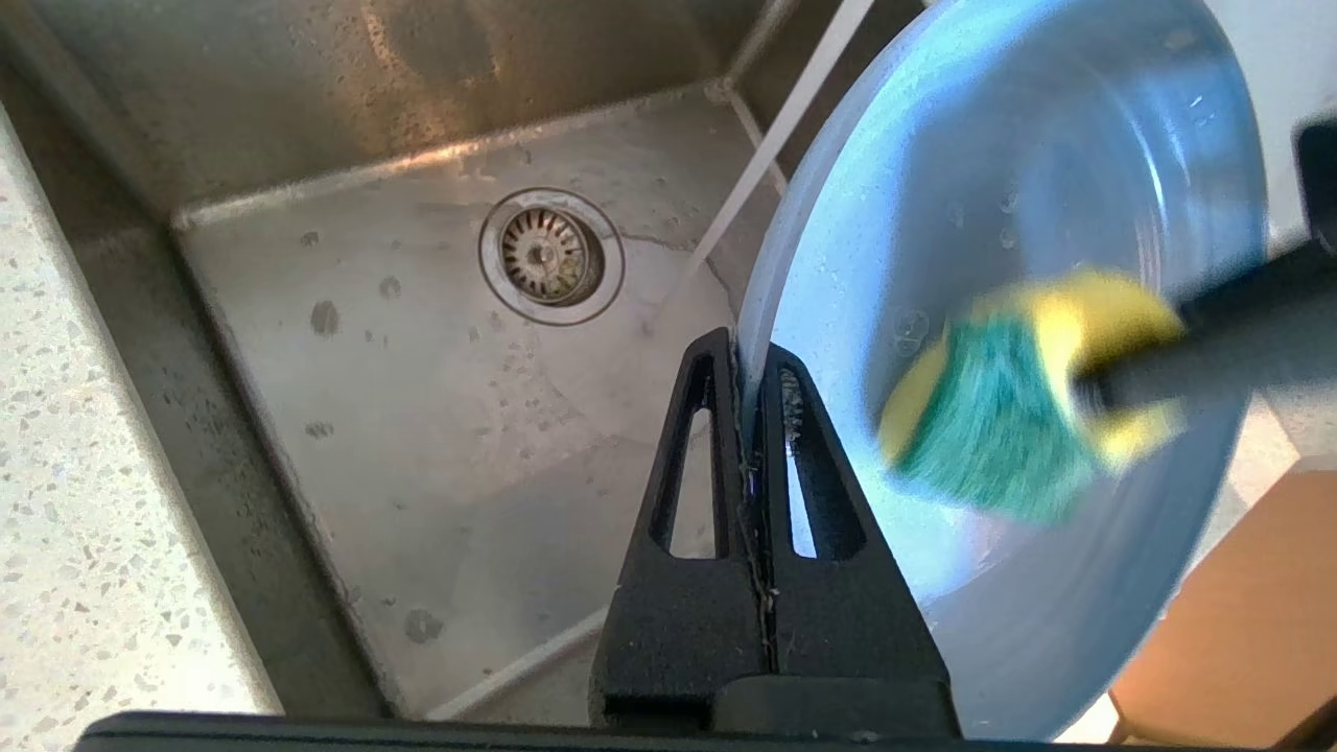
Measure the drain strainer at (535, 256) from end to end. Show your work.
Actual size ≈ 11.4 cm
Edges: (479, 256), (622, 256)
Size in pixels = 622 - 479 = 143 px
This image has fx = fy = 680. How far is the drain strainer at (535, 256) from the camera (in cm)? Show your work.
Depth = focal length × actual size / size in pixels = 680 × 11.4 / 143 = 54.2 cm
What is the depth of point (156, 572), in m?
0.23
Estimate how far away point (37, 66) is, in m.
0.30
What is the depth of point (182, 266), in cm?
43.7
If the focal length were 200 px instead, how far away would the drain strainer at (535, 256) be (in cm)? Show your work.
Depth = focal length × actual size / size in pixels = 200 × 11.4 / 143 = 15.9 cm
